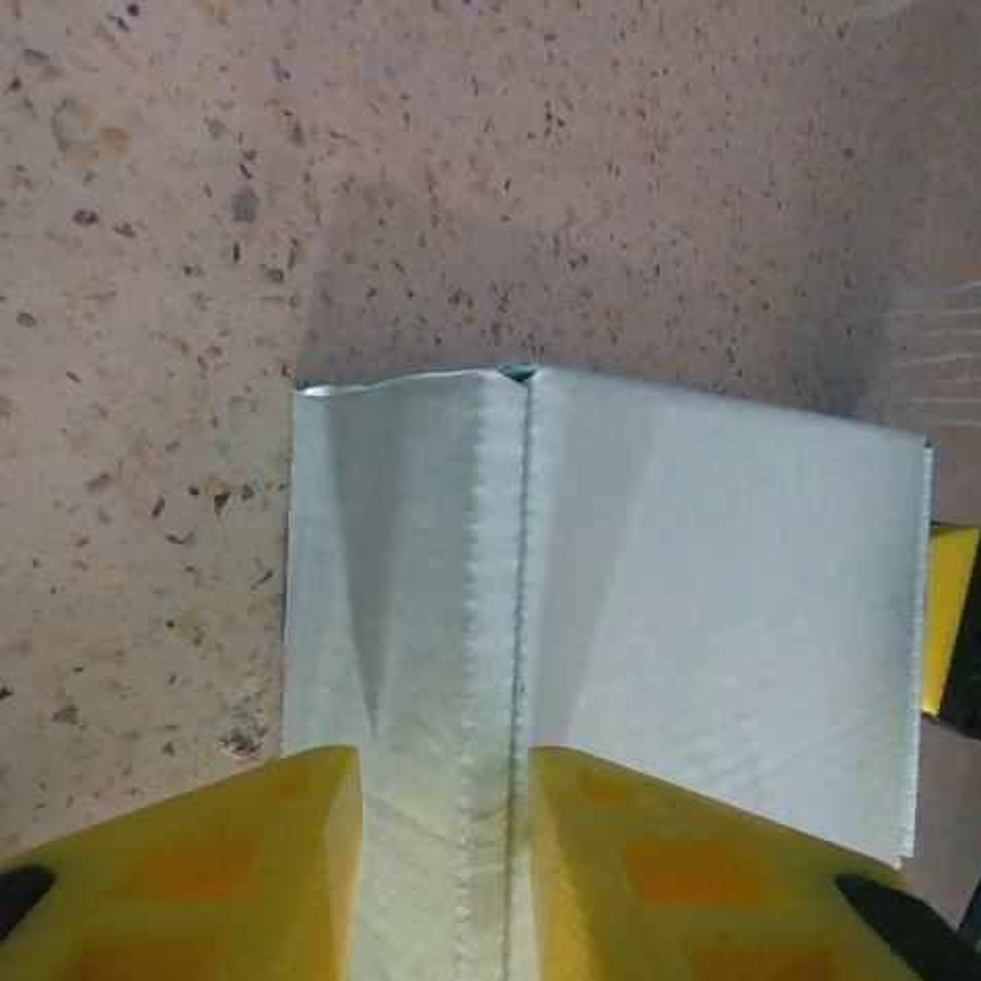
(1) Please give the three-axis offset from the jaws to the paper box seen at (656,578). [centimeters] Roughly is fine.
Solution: right 3 / up 1 / forward 3
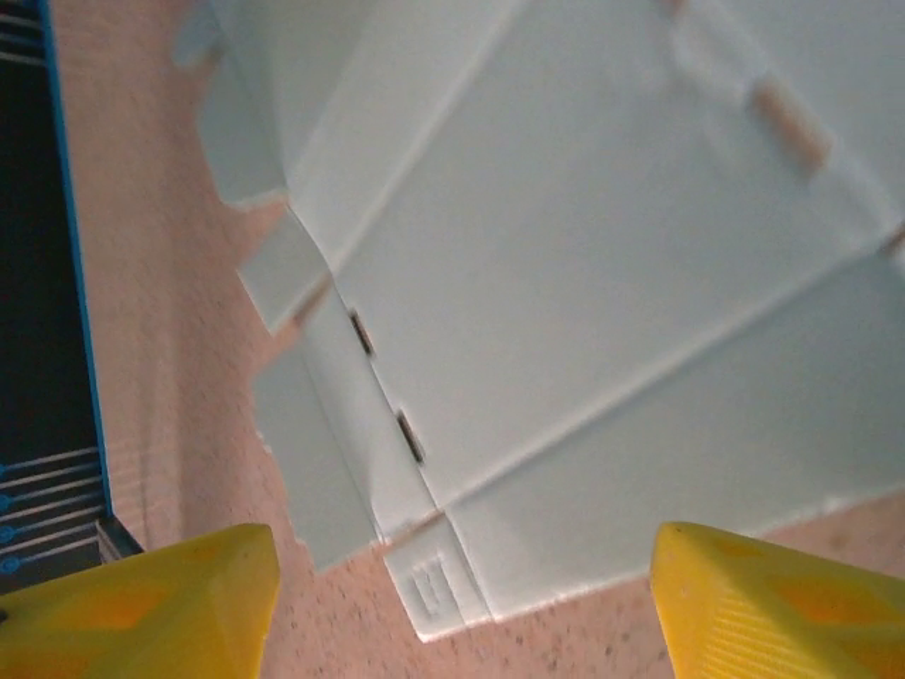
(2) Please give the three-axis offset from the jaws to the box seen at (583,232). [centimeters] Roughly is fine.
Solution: right 3 / up 4 / forward 7
